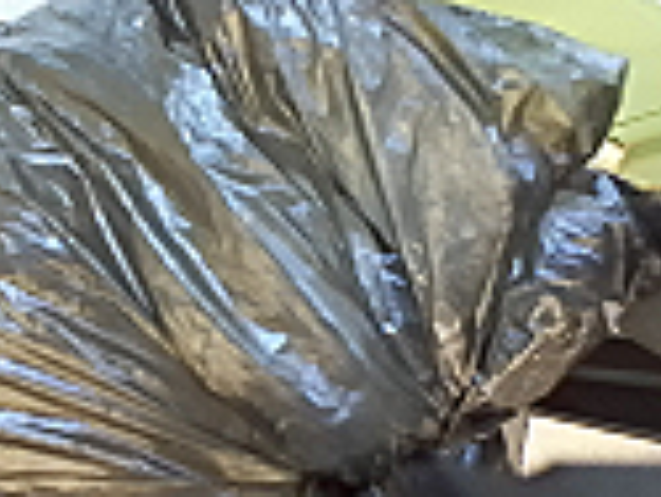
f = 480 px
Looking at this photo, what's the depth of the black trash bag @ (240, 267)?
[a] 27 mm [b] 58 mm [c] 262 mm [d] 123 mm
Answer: [d]
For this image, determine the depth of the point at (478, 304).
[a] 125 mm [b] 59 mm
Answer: [a]
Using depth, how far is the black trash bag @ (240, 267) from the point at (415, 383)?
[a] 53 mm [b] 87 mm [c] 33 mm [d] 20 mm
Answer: [a]
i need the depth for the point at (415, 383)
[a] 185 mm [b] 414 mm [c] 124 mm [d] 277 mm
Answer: [c]
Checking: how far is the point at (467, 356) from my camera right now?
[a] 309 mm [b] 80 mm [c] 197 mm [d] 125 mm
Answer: [d]
